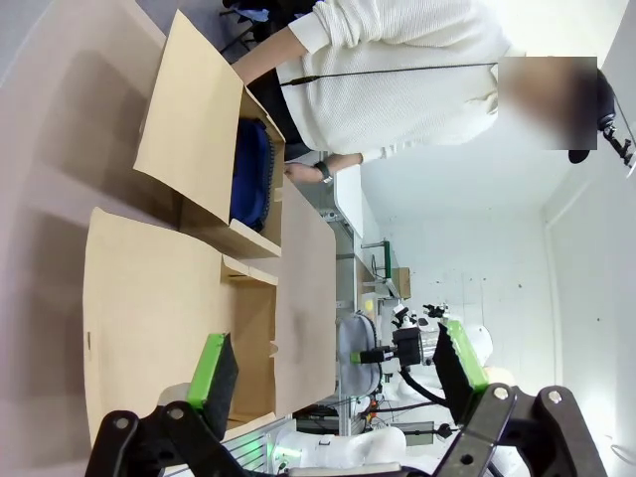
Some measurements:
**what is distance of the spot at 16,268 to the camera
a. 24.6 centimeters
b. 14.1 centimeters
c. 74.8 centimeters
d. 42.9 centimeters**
a. 24.6 centimeters

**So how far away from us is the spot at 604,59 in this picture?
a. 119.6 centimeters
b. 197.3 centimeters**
b. 197.3 centimeters

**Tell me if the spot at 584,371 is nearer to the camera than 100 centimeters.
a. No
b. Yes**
a. No

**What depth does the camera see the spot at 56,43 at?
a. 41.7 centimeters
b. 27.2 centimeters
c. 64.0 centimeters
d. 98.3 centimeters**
b. 27.2 centimeters

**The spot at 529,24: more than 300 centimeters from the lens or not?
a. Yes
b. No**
b. No

